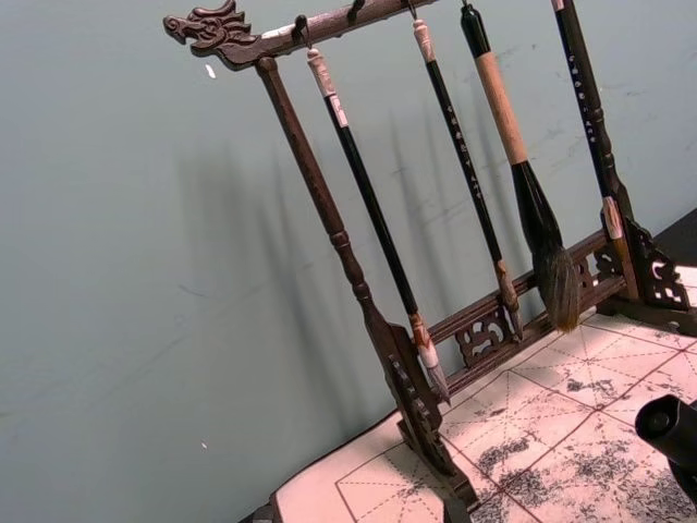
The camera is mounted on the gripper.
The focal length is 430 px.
Need the closer of the spot at pixel <200, 323> and the spot at pixel <423, 454> to the camera.
The spot at pixel <423, 454>.
What's the length of the vector from the spot at pixel <423, 454> to the spot at pixel <197, 134>?
11.9 inches.
How far from the spot at pixel <184, 377> is the spot at pixel <95, 242>?
5.2 inches.
Find the depth of the spot at pixel <663, 122>.
20.9 inches.
Find the distance between the spot at pixel <95, 242> and the camera.
13.1 inches.
What's the camera depth reading for the spot at pixel <184, 377>?
14.5 inches.
what is distance between the spot at pixel <200, 323> and the spot at pixel <354, 40>
11.2 inches.
From the camera, how far is the spot at pixel <354, 40>?
15.2 inches.
